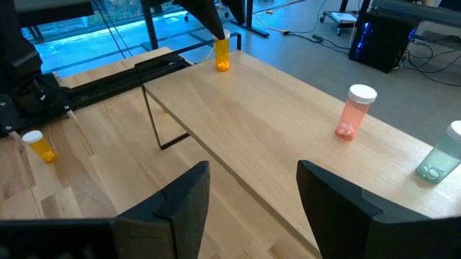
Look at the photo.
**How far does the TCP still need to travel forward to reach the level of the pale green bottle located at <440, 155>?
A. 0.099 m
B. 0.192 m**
A

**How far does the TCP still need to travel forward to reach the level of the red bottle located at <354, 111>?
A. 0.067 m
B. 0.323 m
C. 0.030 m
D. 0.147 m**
D

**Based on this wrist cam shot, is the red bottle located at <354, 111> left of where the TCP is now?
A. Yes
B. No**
B

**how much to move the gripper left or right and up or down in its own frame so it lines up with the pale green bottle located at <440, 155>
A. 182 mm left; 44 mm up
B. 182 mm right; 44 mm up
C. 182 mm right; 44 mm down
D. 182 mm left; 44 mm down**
C

